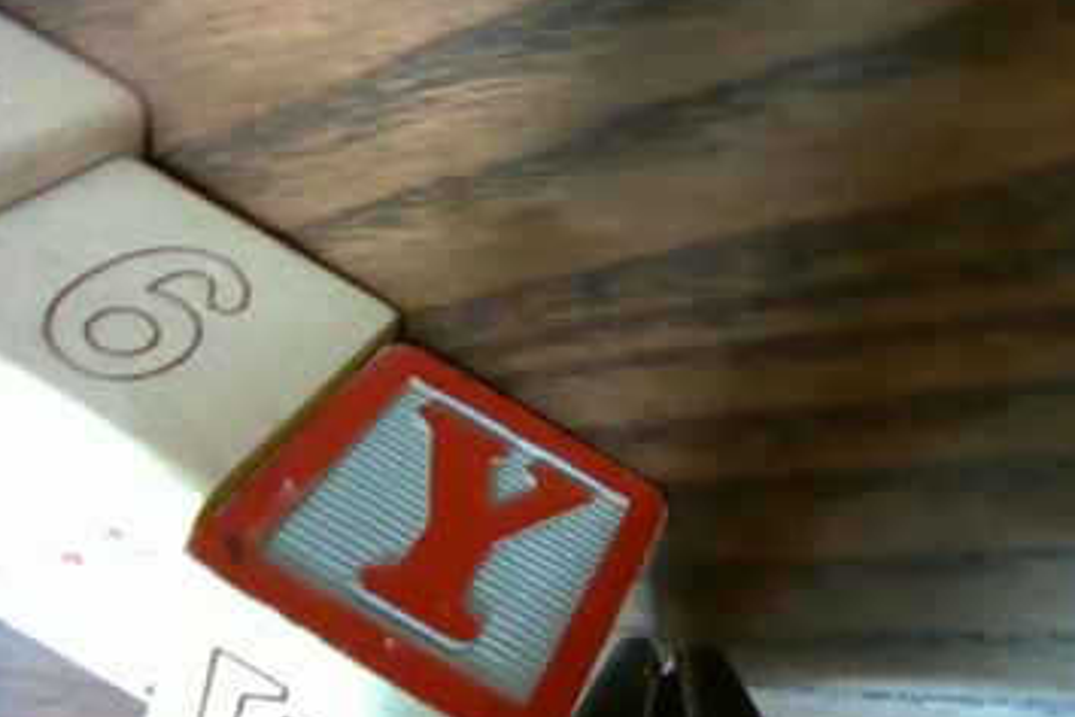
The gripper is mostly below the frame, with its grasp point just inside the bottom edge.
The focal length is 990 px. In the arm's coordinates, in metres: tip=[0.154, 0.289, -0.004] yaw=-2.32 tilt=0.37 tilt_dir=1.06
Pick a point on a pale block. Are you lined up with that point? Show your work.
Pale block: at (83, 353)
Where the gripper would land: (680, 643)
Offset right in the picture ≈ -0.042 m
Offset up in the picture ≈ 0.038 m
Picture right, in the arm's axes = (cos(yaw), sin(yaw)) = (cos(-2.32), sin(-2.32)) = (-0.681, -0.732)
Picture up, in the arm's axes = (-sin(yaw), cos(yaw)) = (0.732, -0.681)
Move = offset right × picture right + offset up × picture up = -0.042 × (-0.681, -0.732) + 0.038 × (0.732, -0.681) = (0.056, 0.005) m
New position = tip + move = (0.154, 0.289) + (0.056, 0.005) = (0.210, 0.294) m
Length of the move = √(0.056² + 0.005²) = 0.056 m
Lined up (within 0.02 m)? 0.056 ≥ 0.02, so no
